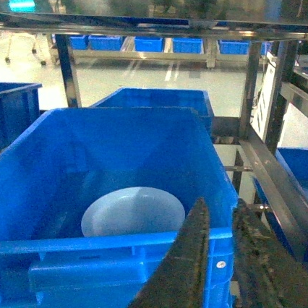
(1) Looking at the wrist camera feed, what's the up/down separation between the crate located at (102, 268) and the gripper's pointing line? Answer in mm.
Solution: down by 169
(2) Compared with the jaws, is the crate located at (102, 268) on the left or the right?
Solution: left
(3) how far forward along the gripper's axis is the crate located at (102, 268) relative to the finger tips
Answer in mm. Number only.
Solution: 96
